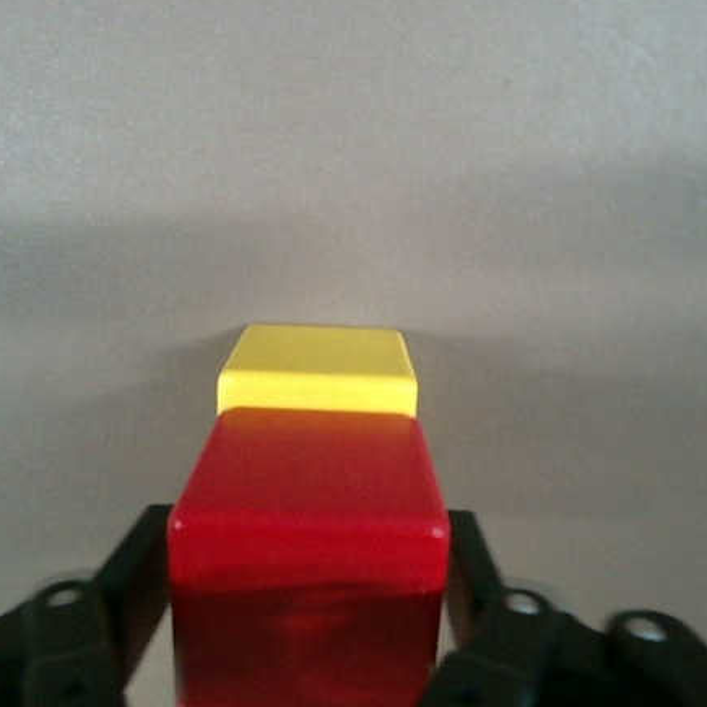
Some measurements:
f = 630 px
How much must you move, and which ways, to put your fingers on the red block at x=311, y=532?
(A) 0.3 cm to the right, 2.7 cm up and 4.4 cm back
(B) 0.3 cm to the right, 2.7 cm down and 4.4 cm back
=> (A)
